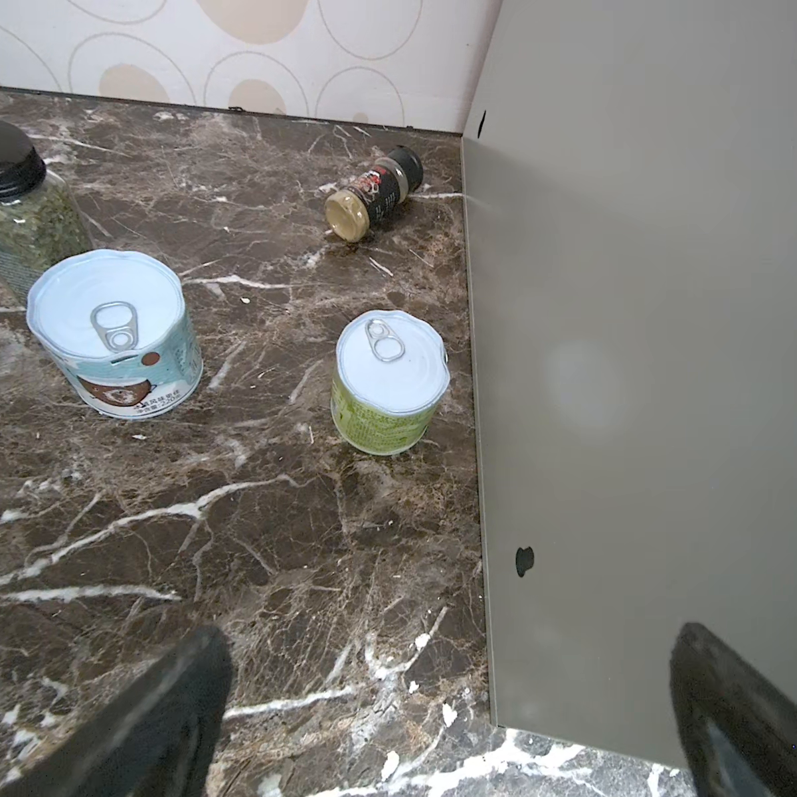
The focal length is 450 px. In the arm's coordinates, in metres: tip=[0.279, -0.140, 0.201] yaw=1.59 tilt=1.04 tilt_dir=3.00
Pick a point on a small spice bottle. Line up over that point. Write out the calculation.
Small spice bottle: pixel (8, 203)
Where the gripper would land: (350, 683)
Gap right in the picture ≈ -0.206 m
Gap up in the picture ≈ 0.198 m
Picture right, in the arm's axes = (cos(yaw), sin(yaw)) = (cos(1.59), sin(1.59)) = (-0.019, 1.000)
Picture up, in the arm's axes = (-sin(yaw), cos(yaw)) = (-1.000, -0.019)
Move = gap right * picture right + gap up * picture up = -0.206 * (-0.019, 1.000) + 0.198 * (-1.000, -0.019) = (-0.194, -0.210) m
Goal = tip + move = (0.279, -0.140) + (-0.194, -0.210) = (0.085, -0.350) m
Distance to move = sqrt((-0.194)^2 + (-0.210)^2) = 0.286 m
Lined up before moving (within 0.02 m)? 0.286 >= 0.02, so no
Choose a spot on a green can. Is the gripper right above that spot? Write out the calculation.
Green can: pixel (389, 386)
Where the gripper would land: (350, 683)
Gap right in the picture ≈ 0.002 m
Gap up in the picture ≈ 0.148 m
Picture right, in the arm's axes = (cos(yaw), sin(yaw)) = (cos(1.59), sin(1.59)) = (-0.019, 1.000)
Picture up, in the arm's axes = (-sin(yaw), cos(yaw)) = (-1.000, -0.019)
Move = gap right * picture right + gap up * picture up = 0.002 * (-0.019, 1.000) + 0.148 * (-1.000, -0.019) = (-0.148, -0.001) m
Goal = tip + move = (0.279, -0.140) + (-0.148, -0.001) = (0.131, -0.141) m
Distance to move = sqrt((-0.148)^2 + (-0.001)^2) = 0.148 m
Lined up (within 0.02 m)? 0.148 >= 0.02, so no
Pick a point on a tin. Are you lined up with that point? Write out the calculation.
Tin: pixel (110, 322)
Where the gripper would land: (350, 683)
Gap right in the picture ≈ -0.155 m
Gap up in the picture ≈ 0.160 m
Picture right, in the arm's axes = (cos(yaw), sin(yaw)) = (cos(1.59), sin(1.59)) = (-0.019, 1.000)
Picture up, in the arm's axes = (-sin(yaw), cos(yaw)) = (-1.000, -0.019)
Move = gap right * picture right + gap up * picture up = -0.155 * (-0.019, 1.000) + 0.160 * (-1.000, -0.019) = (-0.157, -0.158) m
Goal = tip + move = (0.279, -0.140) + (-0.157, -0.158) = (0.122, -0.298) m
Distance to move = sqrt((-0.157)^2 + (-0.158)^2) = 0.223 m
Lined up (within 0.02 m)? 0.223 >= 0.02, so no
